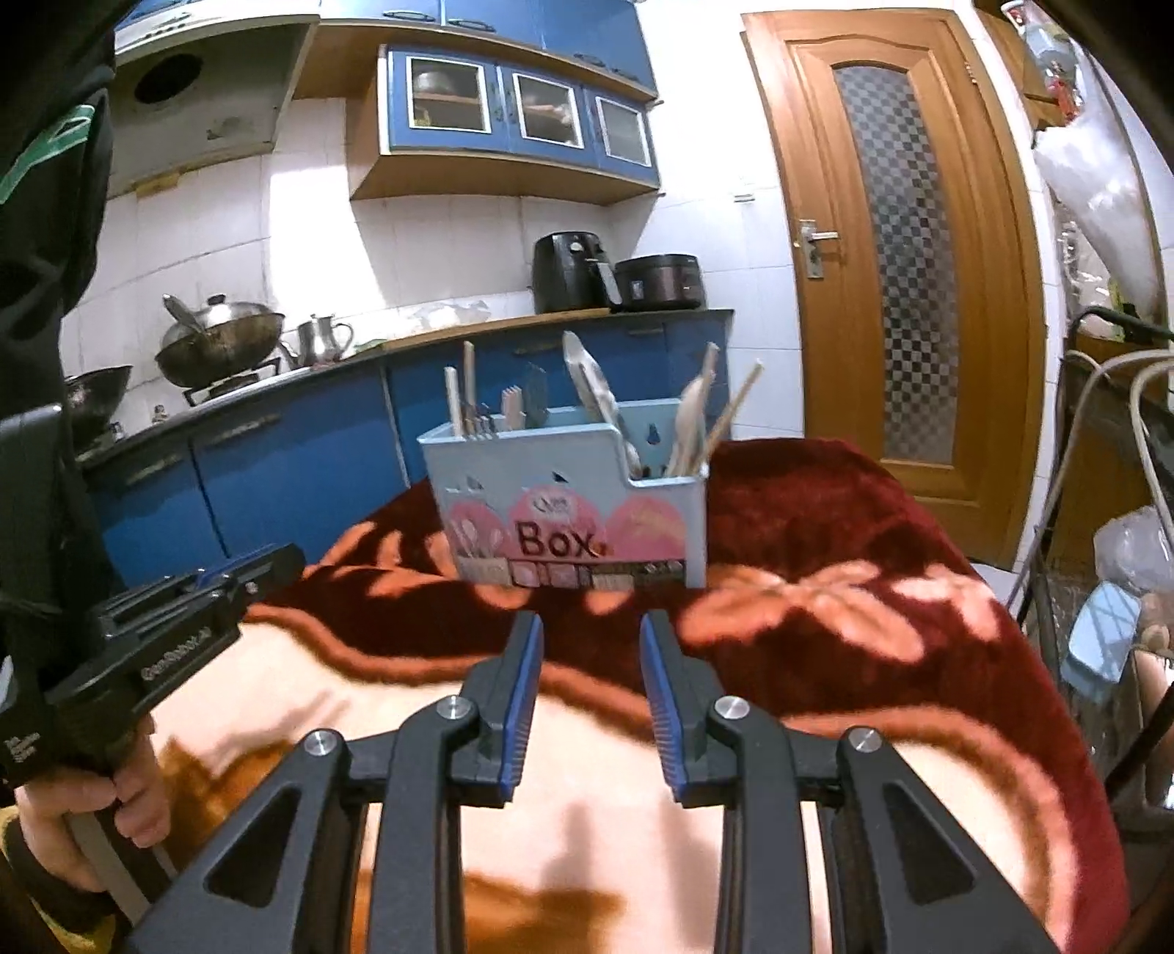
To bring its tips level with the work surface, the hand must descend 7.9 cm.
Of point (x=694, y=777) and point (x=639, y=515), point (x=639, y=515) is lower.
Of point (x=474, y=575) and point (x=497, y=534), point (x=474, y=575) is lower.
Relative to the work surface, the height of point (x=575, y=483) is 7.1 cm.
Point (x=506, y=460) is 8.9 cm above the work surface.
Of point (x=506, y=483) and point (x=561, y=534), point (x=561, y=534) is lower.
